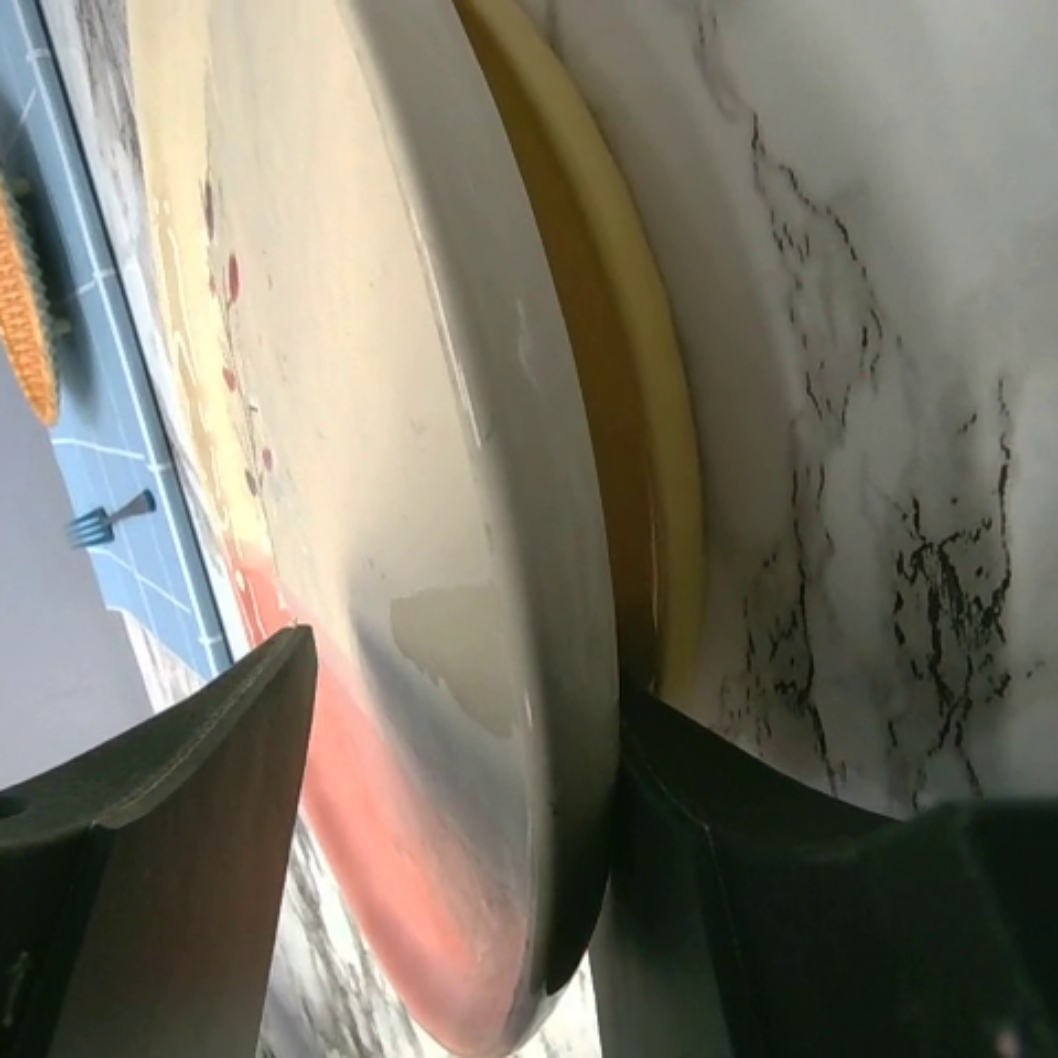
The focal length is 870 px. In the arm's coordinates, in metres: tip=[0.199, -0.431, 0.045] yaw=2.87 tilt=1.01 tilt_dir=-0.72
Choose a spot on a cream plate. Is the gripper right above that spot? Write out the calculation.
Cream plate: at (364, 320)
Spot straight below the gripper: (565, 595)
Offset right in the picture ≈ -0.027 m
Offset up in the picture ≈ 0.049 m
Picture right, in the arm's axes = (cos(yaw), sin(yaw)) = (cos(2.87), sin(2.87)) = (-0.963, 0.268)
Picture up, in the arm's axes = (-sin(yaw), cos(yaw)) = (-0.268, -0.963)
Move = offset right × picture right + offset up × picture up = -0.027 × (-0.963, 0.268) + 0.049 × (-0.268, -0.963) = (0.013, -0.054) m
New position = tip + move = (0.199, -0.431) + (0.013, -0.054) = (0.212, -0.485) m
Length of the move = √(0.013² + (-0.054)²) = 0.056 m
Lined up (within 0.02 m)? 0.056 ≥ 0.02, so no
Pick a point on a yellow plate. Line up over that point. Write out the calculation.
Yellow plate: at (594, 243)
Spot straight below the gripper: (565, 595)
Offset right in the picture ≈ 0.018 m
Offset up in the picture ≈ 0.067 m
Picture right, in the arm's axes = (cos(yaw), sin(yaw)) = (cos(2.87), sin(2.87)) = (-0.963, 0.268)
Picture up, in the arm's axes = (-sin(yaw), cos(yaw)) = (-0.268, -0.963)
Move = offset right × picture right + offset up × picture up = 0.018 × (-0.963, 0.268) + 0.067 × (-0.268, -0.963) = (-0.035, -0.060) m
New position = tip + move = (0.199, -0.431) + (-0.035, -0.060) = (0.164, -0.491) m
Length of the move = √((-0.035)² + (-0.060)²) = 0.069 m
Already lined up (within 0.02 m)? 0.069 ≥ 0.02, so no
